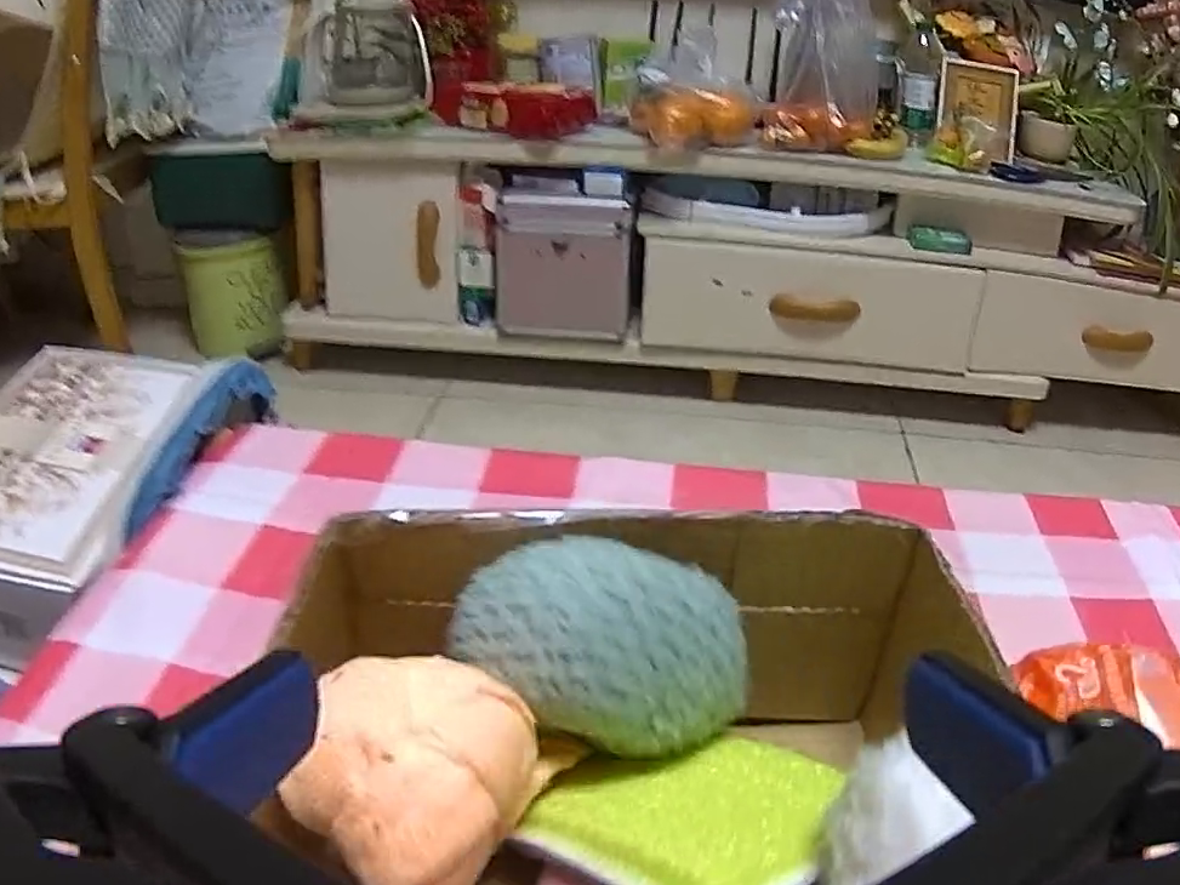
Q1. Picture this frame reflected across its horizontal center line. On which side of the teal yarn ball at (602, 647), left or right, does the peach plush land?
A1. left

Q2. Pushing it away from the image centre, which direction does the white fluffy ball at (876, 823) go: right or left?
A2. right

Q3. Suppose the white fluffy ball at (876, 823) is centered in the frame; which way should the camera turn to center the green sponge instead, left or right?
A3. left

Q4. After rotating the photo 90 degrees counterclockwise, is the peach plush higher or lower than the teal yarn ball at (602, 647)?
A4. lower

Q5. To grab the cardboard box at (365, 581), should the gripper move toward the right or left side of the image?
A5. left

